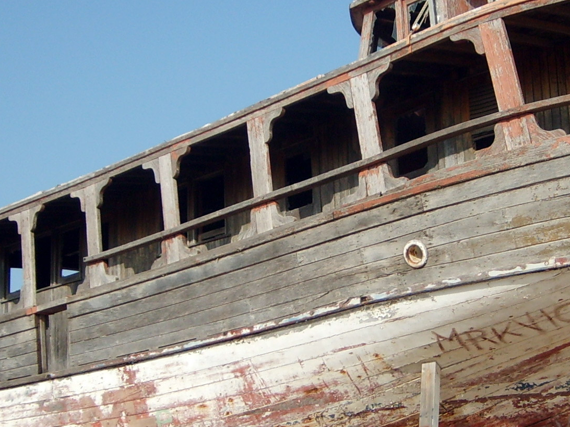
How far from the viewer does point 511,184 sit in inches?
319

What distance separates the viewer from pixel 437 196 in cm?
852

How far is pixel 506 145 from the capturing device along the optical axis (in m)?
8.29

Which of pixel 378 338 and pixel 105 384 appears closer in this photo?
pixel 378 338

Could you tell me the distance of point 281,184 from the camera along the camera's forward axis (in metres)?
11.9

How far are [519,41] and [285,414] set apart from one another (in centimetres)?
432

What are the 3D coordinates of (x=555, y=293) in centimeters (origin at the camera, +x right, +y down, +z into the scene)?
(218, 64, 810)

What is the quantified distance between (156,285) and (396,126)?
3158 millimetres

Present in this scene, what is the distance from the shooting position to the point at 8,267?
50.7 feet

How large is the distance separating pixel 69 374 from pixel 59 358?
875 millimetres

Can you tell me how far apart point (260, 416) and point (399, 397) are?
4.46 feet

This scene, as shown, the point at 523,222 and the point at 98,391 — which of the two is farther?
the point at 98,391

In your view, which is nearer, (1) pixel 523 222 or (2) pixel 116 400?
(1) pixel 523 222

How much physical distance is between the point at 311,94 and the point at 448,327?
2771 millimetres

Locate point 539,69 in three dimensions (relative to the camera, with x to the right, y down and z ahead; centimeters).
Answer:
(260, -147, 1021)

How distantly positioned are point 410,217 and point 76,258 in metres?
7.69

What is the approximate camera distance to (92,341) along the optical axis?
11.2 metres

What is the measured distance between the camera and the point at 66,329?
1181 centimetres

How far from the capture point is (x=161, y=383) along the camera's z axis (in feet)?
33.3

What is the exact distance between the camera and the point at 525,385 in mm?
8858

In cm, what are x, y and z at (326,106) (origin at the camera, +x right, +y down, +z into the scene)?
(45, -118, 1096)
